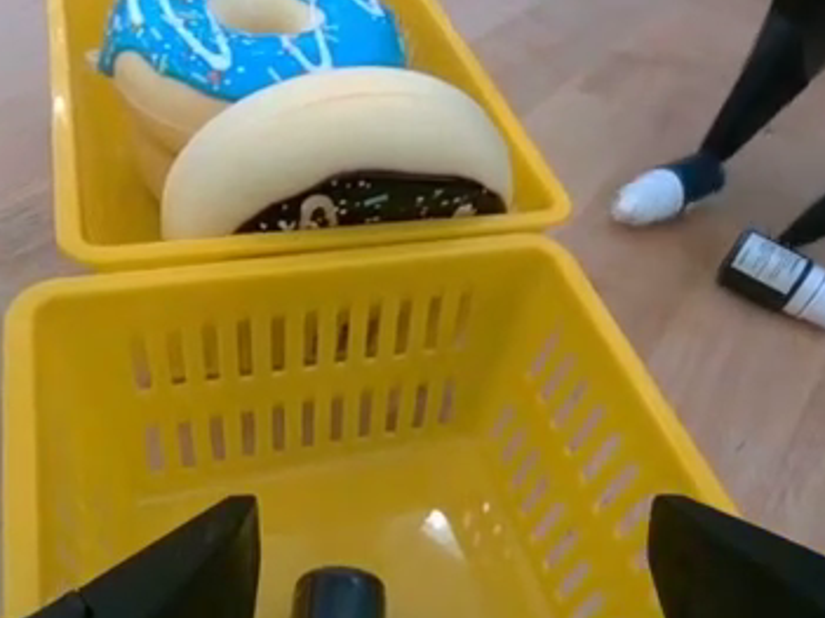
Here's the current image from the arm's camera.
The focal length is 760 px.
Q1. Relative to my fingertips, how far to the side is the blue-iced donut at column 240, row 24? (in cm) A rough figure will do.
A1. left by 5

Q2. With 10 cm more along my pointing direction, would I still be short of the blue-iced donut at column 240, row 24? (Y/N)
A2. Y

